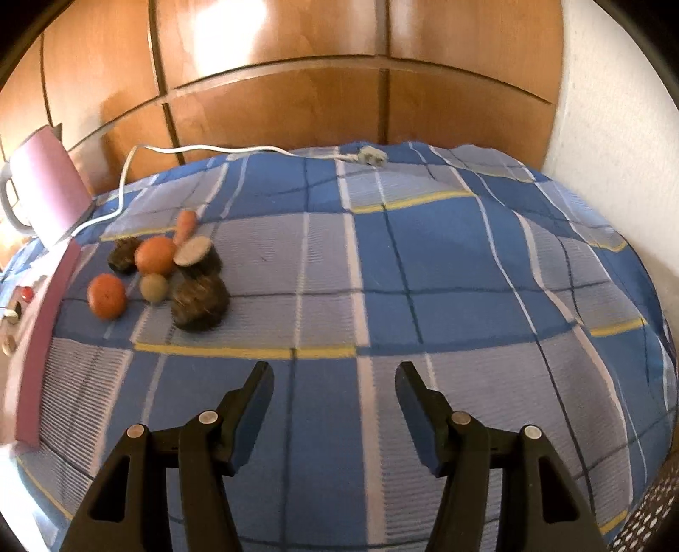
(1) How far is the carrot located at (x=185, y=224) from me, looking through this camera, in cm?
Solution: Maybe 23.0 cm.
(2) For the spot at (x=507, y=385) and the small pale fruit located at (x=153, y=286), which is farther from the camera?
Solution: I think the small pale fruit located at (x=153, y=286).
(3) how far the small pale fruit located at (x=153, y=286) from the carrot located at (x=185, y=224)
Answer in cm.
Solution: Best guess: 9.3 cm.
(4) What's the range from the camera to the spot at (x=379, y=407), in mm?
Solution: Estimated at 125 mm.
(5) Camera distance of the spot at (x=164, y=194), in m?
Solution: I'd estimate 0.311 m.
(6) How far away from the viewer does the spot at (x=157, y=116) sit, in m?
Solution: Roughly 0.311 m.
